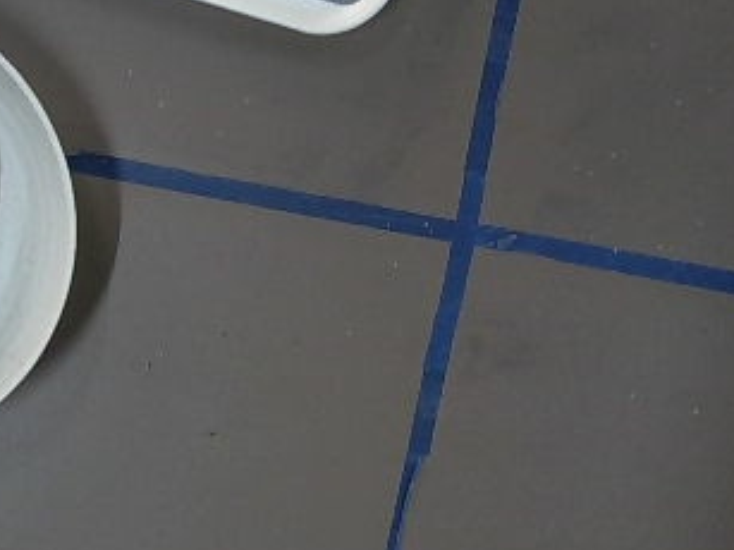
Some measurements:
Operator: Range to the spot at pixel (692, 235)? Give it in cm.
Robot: about 50.2 centimetres
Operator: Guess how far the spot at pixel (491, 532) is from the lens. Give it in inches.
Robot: about 20.2 inches
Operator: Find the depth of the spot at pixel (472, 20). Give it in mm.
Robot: about 481 millimetres
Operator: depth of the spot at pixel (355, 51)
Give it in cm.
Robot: about 47.9 centimetres
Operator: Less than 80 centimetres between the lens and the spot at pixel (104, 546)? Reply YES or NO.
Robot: YES
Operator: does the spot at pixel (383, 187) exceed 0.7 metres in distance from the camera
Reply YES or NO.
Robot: NO
